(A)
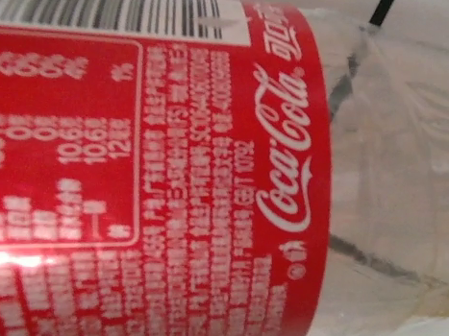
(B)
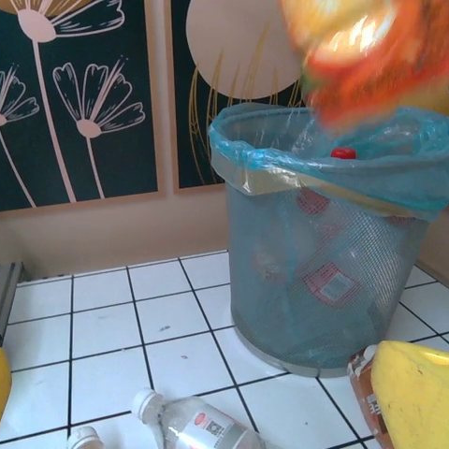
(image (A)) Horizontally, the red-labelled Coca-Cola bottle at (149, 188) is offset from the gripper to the left.
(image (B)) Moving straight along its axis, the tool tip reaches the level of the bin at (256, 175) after 0.269 m.
